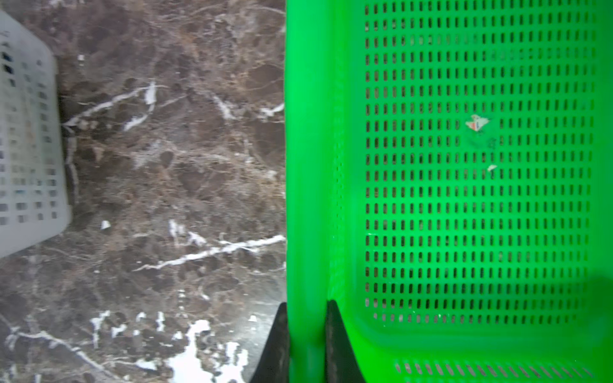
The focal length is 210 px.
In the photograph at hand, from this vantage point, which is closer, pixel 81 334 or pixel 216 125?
pixel 216 125

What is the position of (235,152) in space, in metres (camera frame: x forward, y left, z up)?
(0.210, 0.068, 0.036)

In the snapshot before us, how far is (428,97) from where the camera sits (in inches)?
6.49

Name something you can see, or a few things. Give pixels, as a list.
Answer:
- green basket (308,166)

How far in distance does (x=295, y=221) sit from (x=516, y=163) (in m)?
0.19

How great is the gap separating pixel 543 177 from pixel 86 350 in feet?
1.56

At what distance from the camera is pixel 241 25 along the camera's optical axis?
0.20 m

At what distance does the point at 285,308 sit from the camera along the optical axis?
78 mm

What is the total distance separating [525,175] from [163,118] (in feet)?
1.06

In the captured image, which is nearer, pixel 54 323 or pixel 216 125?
pixel 216 125

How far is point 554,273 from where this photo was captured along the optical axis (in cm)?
16.4

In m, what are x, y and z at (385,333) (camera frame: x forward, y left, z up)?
(0.175, -0.065, -0.108)

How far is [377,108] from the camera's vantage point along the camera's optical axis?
17.2 centimetres

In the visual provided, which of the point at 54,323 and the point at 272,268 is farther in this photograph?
the point at 54,323

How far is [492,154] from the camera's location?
6.46 inches

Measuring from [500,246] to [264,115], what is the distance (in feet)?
0.72

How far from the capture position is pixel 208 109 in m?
0.21

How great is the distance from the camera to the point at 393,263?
17.2cm
